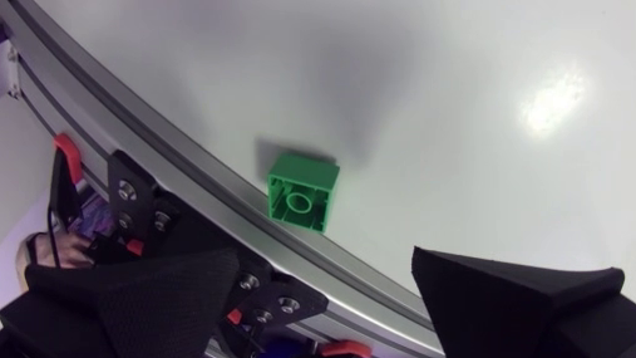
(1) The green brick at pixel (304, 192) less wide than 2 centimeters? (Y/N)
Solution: N
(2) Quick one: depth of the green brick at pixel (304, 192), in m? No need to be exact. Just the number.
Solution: 0.14
